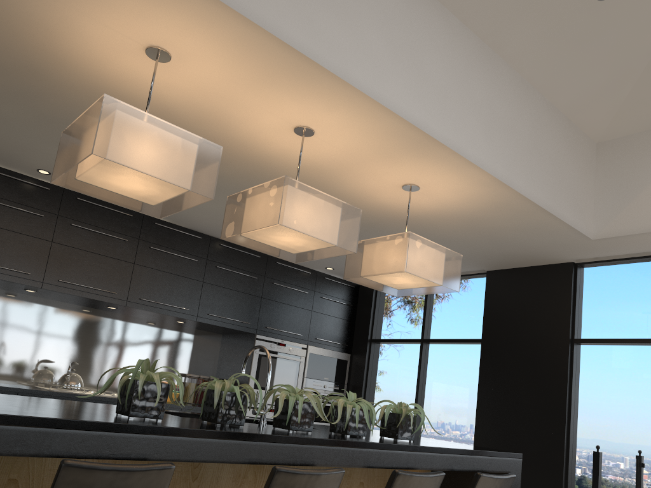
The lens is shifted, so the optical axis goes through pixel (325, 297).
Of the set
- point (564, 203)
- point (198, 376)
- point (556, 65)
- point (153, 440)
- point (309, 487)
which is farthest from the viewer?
point (198, 376)

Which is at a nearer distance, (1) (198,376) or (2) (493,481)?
(2) (493,481)

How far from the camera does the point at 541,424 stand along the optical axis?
16.1 feet

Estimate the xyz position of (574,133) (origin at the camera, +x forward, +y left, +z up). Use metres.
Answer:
(4.29, -1.90, 1.26)

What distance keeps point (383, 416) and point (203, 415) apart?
115 centimetres

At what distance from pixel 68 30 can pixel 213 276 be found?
3.26 m

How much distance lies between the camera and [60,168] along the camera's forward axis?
2471 mm

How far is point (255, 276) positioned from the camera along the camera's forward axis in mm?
6009

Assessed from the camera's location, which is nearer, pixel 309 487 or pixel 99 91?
pixel 309 487

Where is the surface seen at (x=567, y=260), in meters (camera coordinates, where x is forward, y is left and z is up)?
(4.99, -2.15, 0.33)

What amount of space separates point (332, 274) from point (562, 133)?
3.18m

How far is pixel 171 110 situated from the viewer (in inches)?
126

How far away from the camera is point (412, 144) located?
323 centimetres

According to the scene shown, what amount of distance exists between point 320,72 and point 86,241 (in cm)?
307

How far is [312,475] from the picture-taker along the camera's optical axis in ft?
7.34

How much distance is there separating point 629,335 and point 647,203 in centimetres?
112

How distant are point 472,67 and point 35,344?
4.38m

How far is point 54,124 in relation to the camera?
3.58 m

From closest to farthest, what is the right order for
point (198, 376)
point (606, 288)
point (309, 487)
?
1. point (309, 487)
2. point (606, 288)
3. point (198, 376)

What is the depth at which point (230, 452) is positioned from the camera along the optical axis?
2141 millimetres

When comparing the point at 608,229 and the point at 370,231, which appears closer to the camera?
the point at 608,229

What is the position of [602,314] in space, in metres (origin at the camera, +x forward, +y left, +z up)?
(4.83, -2.38, -0.14)

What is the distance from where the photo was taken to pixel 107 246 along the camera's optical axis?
4976 mm
